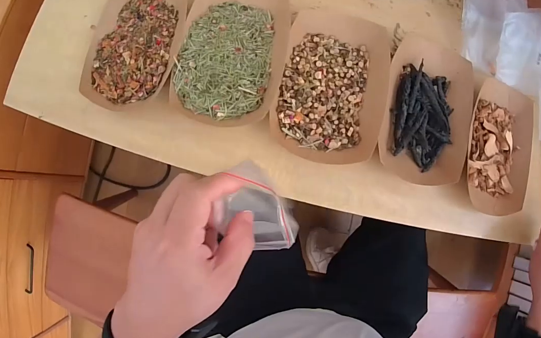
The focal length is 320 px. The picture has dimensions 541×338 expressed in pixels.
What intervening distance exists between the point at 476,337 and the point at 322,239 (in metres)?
0.586

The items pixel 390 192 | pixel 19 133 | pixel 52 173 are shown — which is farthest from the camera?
pixel 52 173

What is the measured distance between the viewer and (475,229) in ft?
1.158

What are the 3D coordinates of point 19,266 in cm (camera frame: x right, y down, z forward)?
(-74.3, 32.4, 69.5)

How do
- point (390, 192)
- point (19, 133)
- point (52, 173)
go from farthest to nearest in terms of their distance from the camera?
point (52, 173) → point (19, 133) → point (390, 192)

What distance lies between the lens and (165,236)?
18.4 centimetres

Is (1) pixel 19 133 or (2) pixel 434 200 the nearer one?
(2) pixel 434 200

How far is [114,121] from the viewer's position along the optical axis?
1.190 feet

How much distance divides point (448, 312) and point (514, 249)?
0.408 metres

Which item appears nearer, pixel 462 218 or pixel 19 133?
pixel 462 218

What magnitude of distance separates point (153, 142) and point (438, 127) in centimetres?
34.2

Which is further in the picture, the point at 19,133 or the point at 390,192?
the point at 19,133

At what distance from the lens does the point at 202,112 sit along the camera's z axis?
329 millimetres

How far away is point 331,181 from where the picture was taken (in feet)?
1.155

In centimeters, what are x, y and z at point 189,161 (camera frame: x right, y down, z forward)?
(-9.2, -0.8, 35.4)

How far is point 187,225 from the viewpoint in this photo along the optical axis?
0.187 metres

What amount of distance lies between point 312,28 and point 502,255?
0.958 metres

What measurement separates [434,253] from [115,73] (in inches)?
42.37

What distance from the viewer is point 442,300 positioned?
2.040 ft

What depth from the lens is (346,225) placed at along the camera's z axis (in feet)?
3.466

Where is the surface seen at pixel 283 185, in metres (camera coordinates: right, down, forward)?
(0.015, 0.019, 0.350)

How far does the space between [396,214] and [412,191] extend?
33mm

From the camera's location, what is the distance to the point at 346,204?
1.159 ft
